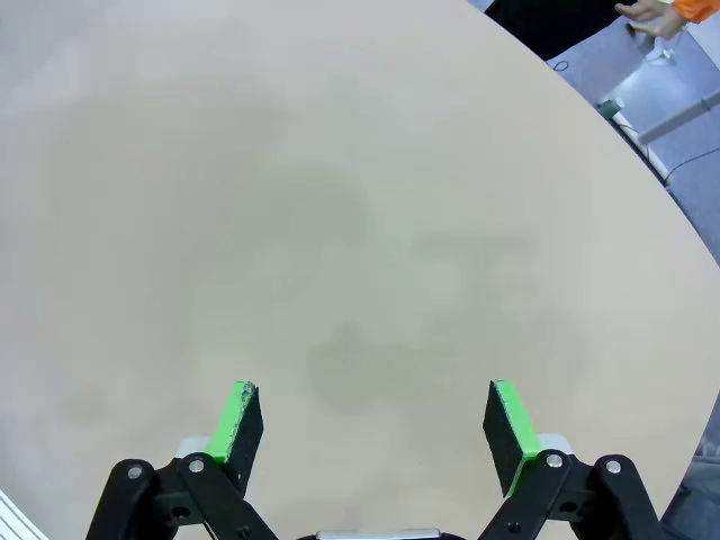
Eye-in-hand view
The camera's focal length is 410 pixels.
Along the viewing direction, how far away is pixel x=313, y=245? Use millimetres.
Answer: Depth: 257 mm.
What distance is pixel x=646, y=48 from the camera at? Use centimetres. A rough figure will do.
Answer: 153 cm.
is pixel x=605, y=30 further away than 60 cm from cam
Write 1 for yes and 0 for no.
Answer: 1
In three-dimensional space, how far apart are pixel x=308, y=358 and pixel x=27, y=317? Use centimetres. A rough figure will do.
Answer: Just about 21 cm.
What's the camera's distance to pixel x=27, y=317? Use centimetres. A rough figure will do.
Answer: Close to 22 cm.
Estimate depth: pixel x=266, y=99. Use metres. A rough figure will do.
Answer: 0.26 m from the camera.
